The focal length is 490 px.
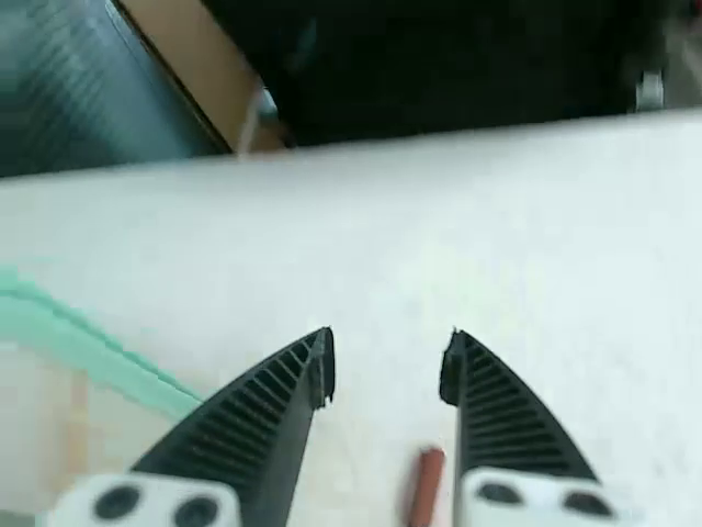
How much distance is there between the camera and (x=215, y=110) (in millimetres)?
1211

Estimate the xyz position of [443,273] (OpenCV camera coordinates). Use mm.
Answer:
(60, 7, 362)

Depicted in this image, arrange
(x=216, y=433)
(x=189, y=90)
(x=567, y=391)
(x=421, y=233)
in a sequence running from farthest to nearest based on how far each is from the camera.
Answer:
(x=189, y=90) > (x=421, y=233) > (x=567, y=391) > (x=216, y=433)

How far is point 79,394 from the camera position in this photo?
1.206ft

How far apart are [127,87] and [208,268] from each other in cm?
86.5

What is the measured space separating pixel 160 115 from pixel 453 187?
3.234 feet

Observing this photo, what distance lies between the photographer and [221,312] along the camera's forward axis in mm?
386

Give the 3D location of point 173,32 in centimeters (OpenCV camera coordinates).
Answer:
(-41.0, -50.4, 108.1)

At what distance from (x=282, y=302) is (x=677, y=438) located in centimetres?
26.6

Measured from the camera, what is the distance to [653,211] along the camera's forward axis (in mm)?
365

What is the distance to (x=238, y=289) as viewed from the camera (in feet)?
1.302

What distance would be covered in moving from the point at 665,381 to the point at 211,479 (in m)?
0.293

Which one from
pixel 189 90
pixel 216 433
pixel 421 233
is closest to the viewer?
pixel 216 433

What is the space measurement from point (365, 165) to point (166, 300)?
0.690 ft

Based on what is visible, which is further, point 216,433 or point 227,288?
point 227,288

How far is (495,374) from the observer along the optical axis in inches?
4.37

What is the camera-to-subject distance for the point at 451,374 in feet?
0.396

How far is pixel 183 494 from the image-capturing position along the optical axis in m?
0.072

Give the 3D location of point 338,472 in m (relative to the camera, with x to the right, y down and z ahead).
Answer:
(-0.014, 0.122, 0.291)

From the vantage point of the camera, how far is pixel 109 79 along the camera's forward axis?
104.2 cm

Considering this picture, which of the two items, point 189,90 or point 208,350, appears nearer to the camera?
point 208,350

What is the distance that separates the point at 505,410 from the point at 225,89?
4.288 feet

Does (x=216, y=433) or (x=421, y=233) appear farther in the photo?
(x=421, y=233)
